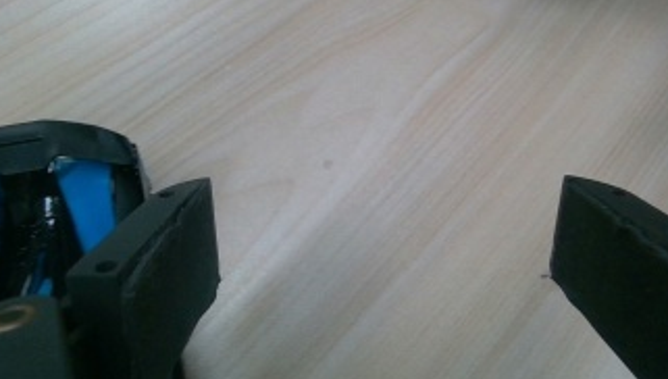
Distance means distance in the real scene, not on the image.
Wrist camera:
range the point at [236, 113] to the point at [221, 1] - 2 in
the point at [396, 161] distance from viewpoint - 6 in
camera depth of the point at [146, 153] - 6 in
